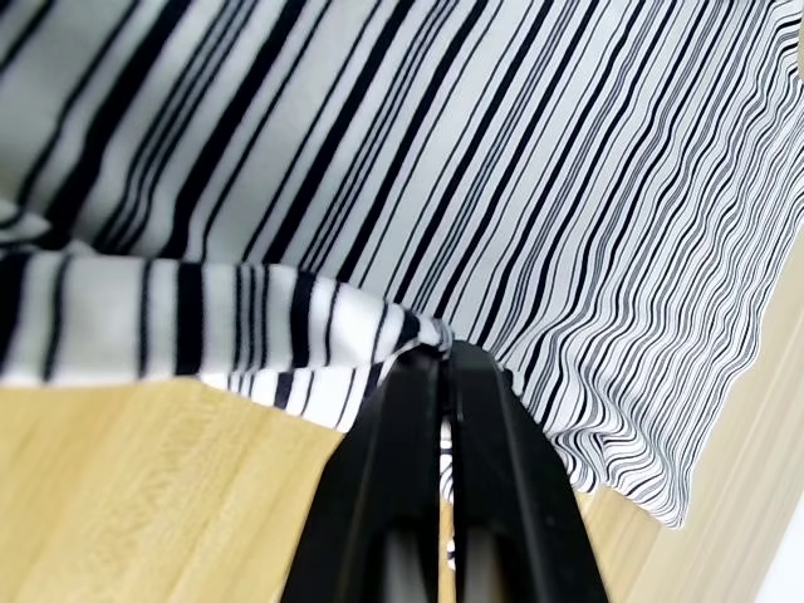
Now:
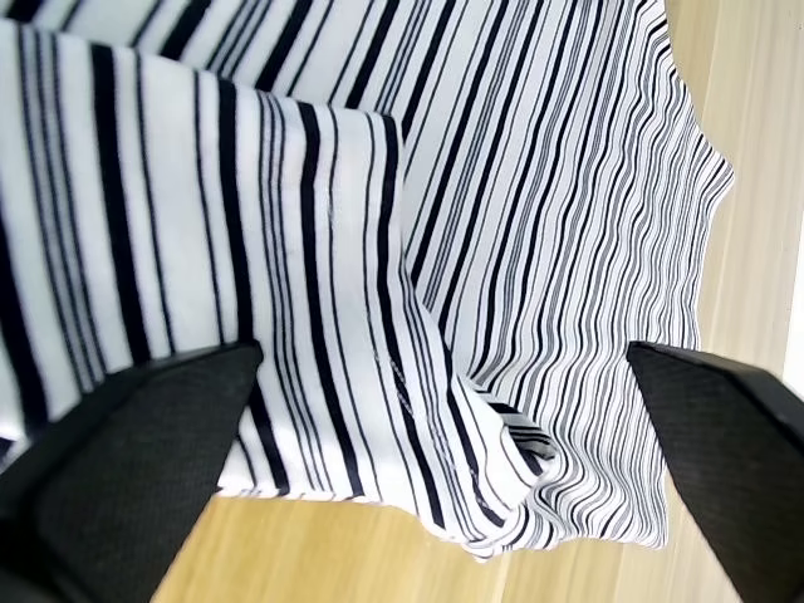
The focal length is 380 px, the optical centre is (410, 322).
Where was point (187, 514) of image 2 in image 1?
on the gripper
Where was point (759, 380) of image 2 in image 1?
on the gripper
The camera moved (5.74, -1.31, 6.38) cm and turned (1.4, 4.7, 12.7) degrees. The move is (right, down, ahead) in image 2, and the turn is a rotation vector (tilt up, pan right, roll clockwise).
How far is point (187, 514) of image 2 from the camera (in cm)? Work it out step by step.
Same point in image 1: it moves with the camera, so can't triangulate
Depth ≈ 6.6 cm
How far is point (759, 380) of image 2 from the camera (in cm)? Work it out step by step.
Same point in image 1: it moves with the camera, so can't triangulate
Depth ≈ 6.2 cm
